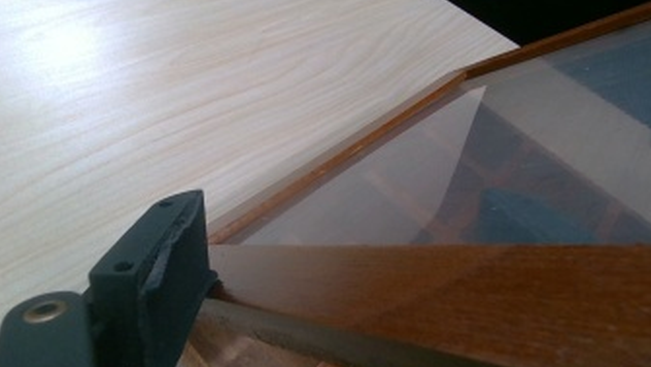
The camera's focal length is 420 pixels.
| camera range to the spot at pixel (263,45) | 37.2 centimeters |
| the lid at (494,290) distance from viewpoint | 5.4 centimeters |
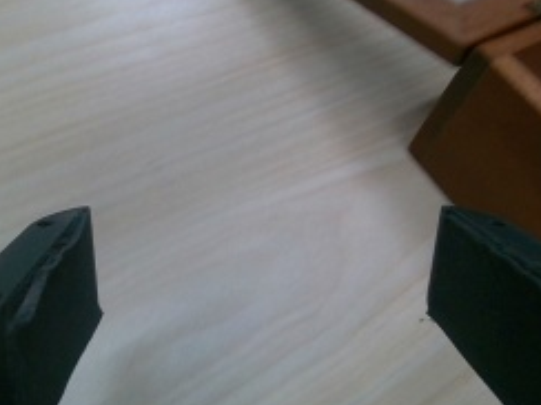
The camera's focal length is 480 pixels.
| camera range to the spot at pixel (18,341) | 6.1 centimeters |
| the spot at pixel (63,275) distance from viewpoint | 7.4 centimeters |
